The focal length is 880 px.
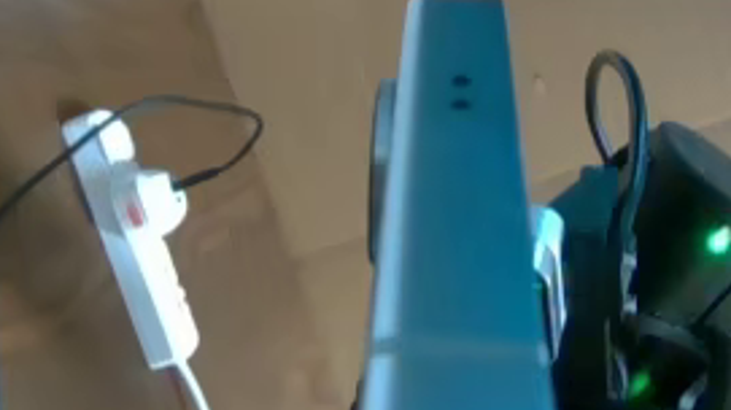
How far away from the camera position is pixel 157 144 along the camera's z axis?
0.849 meters

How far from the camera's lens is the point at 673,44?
98.4 centimetres

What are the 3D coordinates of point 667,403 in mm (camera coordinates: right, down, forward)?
(111, 73, 319)

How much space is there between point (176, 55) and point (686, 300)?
0.760 metres

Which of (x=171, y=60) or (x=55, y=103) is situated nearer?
(x=55, y=103)

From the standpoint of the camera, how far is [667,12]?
0.980 m

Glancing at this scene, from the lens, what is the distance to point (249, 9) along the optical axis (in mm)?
1097

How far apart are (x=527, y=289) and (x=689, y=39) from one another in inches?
38.85

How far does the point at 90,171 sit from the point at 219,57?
0.461 metres

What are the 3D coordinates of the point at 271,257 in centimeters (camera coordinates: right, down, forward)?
(-11.1, 6.2, 105.8)

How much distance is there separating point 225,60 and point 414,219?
3.468ft

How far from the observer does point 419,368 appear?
73mm

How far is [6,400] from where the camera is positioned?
0.529 m

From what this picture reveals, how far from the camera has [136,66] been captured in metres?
0.855

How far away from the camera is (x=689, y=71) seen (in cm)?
98.6

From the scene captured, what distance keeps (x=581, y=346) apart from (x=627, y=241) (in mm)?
33

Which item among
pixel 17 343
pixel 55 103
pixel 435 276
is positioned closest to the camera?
pixel 435 276

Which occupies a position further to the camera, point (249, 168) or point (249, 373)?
point (249, 168)

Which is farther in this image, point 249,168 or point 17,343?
point 249,168

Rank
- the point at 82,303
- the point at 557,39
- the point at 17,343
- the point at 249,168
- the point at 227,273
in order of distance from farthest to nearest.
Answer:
the point at 249,168 → the point at 557,39 → the point at 227,273 → the point at 82,303 → the point at 17,343

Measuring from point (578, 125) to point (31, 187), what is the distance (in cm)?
63.8

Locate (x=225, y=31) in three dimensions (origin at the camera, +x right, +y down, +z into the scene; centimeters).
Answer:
(-17.5, -21.9, 110.8)

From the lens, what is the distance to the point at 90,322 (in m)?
0.640
